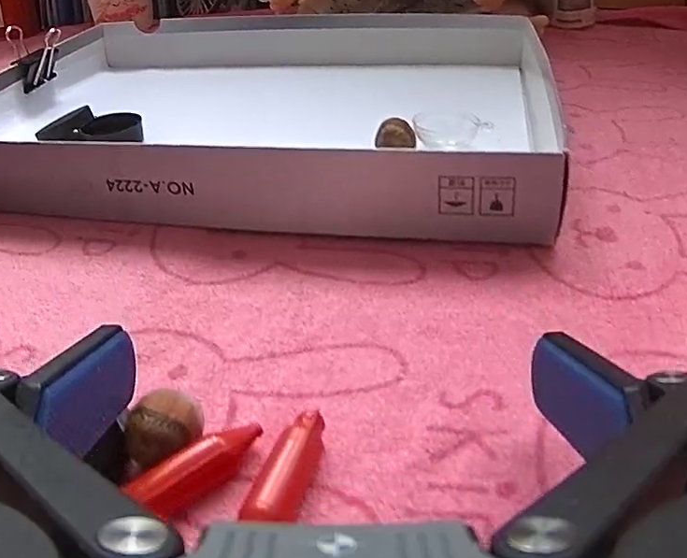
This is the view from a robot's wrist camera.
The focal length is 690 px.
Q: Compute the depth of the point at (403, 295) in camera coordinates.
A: 22.3 centimetres
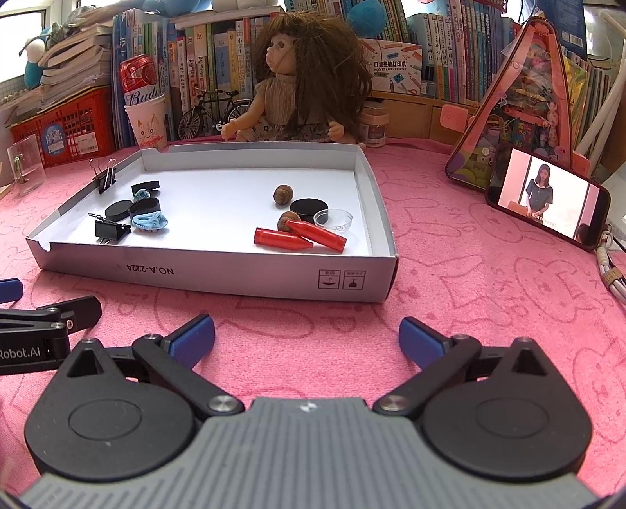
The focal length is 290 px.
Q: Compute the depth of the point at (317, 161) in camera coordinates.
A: 34.5 centimetres
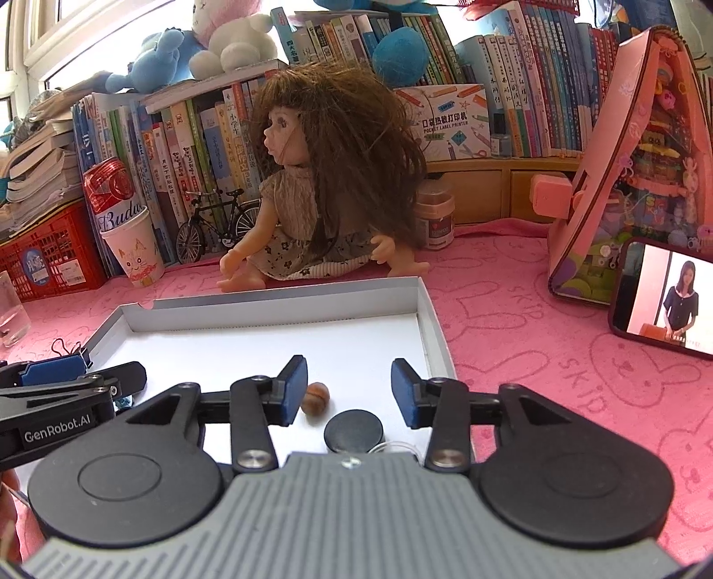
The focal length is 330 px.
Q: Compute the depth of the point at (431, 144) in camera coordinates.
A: 37.0 centimetres
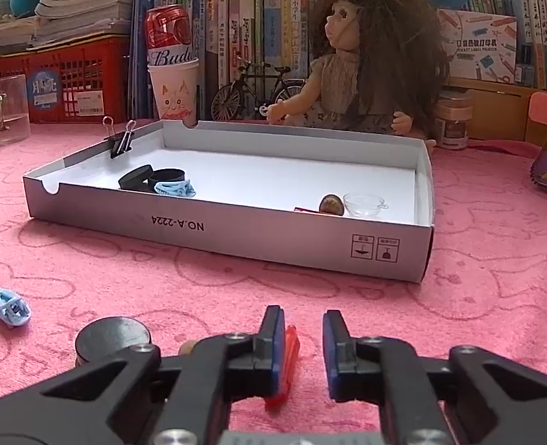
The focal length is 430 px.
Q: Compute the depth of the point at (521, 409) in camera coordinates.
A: 5.8 centimetres
